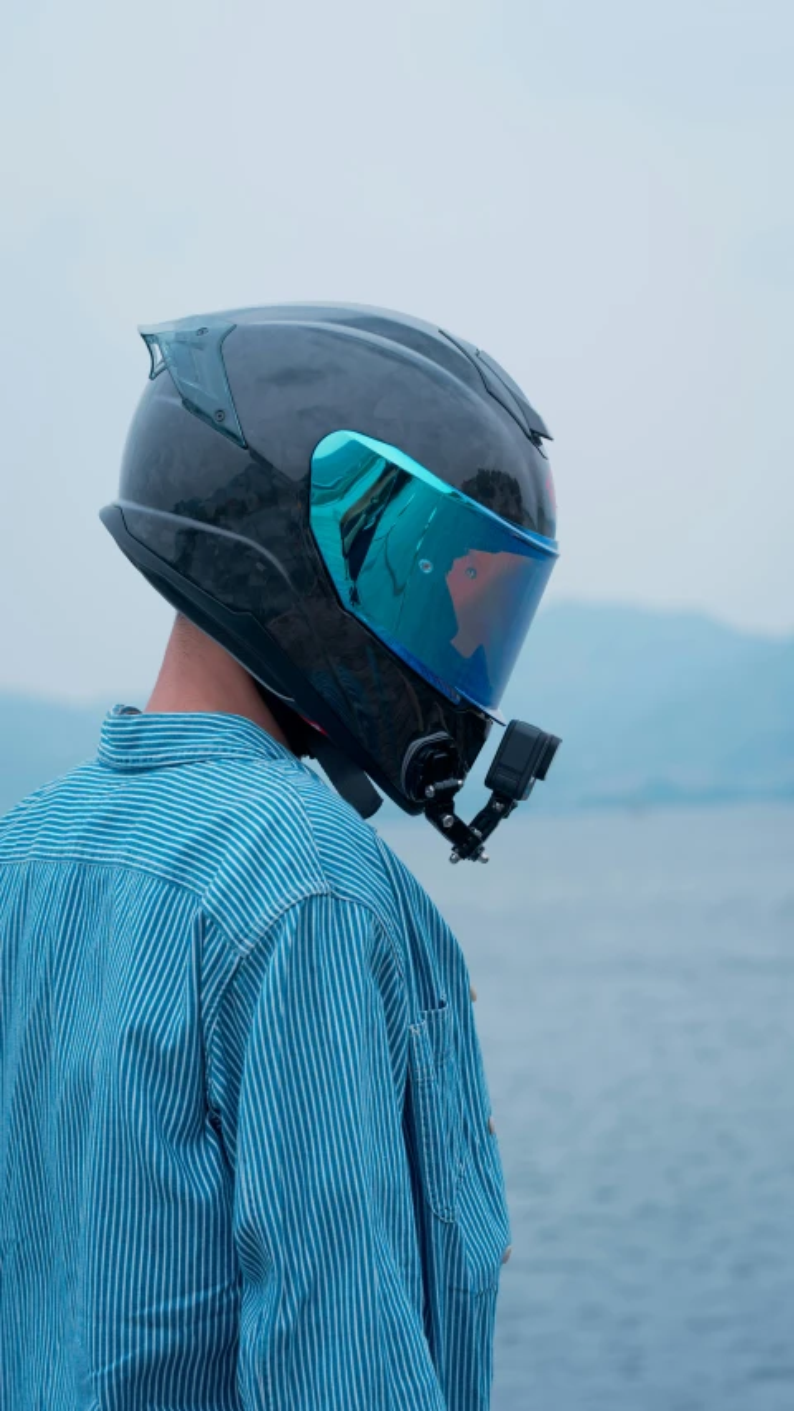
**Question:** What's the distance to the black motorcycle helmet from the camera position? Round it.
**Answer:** 1.5 m

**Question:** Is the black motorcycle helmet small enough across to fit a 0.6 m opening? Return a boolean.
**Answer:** True

